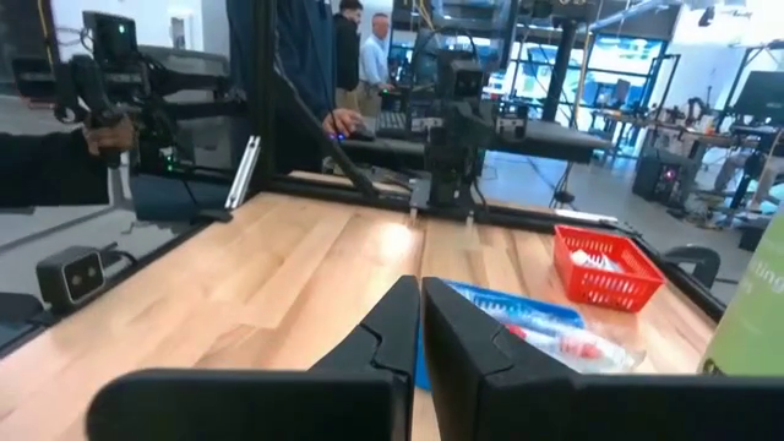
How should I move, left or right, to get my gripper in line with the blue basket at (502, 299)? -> Right
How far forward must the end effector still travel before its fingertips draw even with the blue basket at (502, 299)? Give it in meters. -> 0.238 m
